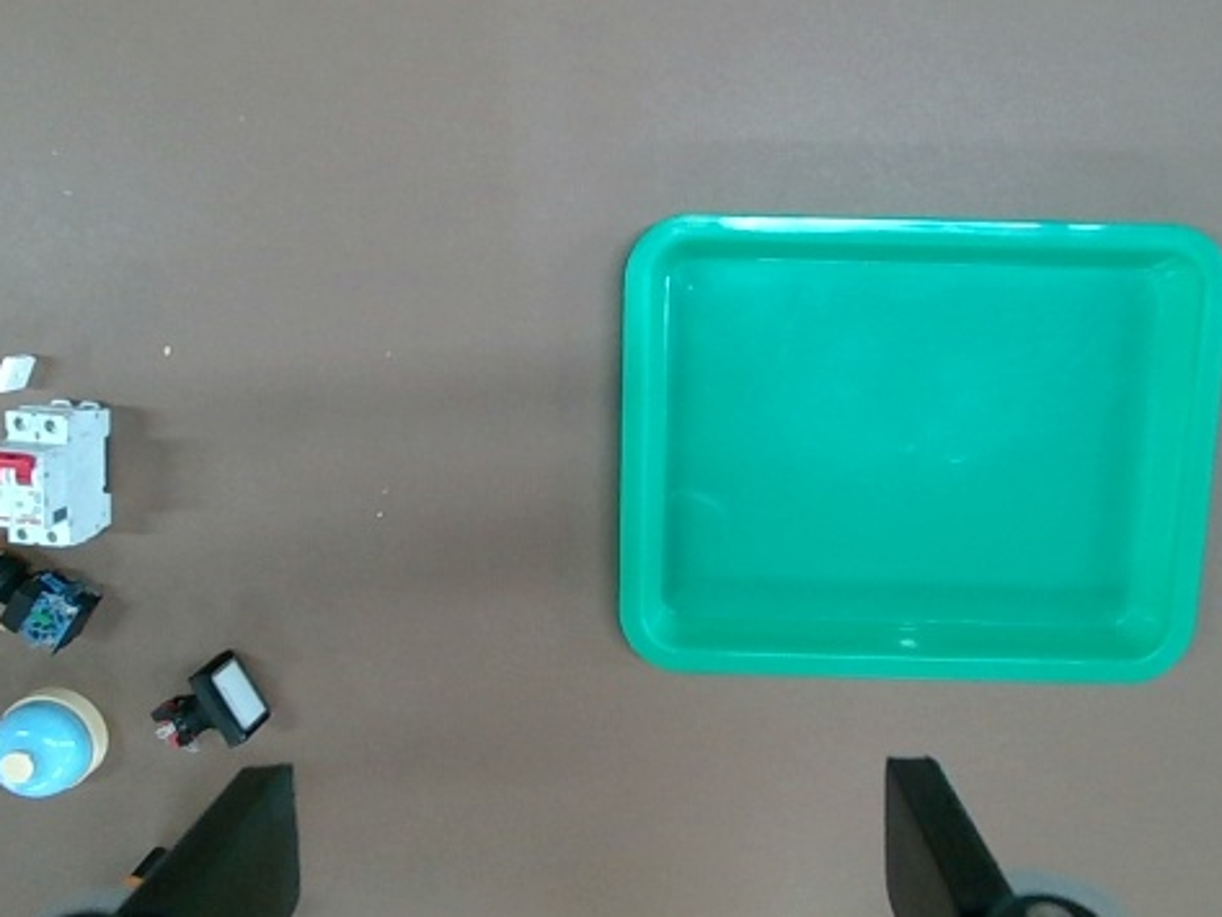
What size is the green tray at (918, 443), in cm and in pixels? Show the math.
Real span: about 33.0 cm
Edges: (623, 441), (1210, 455)
Apparent span = sqrt((1210 - 623)^2 + (455 - 441)^2) = 587 px
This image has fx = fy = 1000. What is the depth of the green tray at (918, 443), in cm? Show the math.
Depth = focal length * real span / apparent span = 1000 * 33.0 / 587 = 56.2 cm
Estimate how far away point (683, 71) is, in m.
0.556
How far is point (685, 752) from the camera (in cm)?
62.3
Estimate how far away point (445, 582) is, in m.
0.610
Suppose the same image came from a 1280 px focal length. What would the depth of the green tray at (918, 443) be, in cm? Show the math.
Depth = focal length * real span / apparent span = 1280 * 33.0 / 587 = 72.0 cm
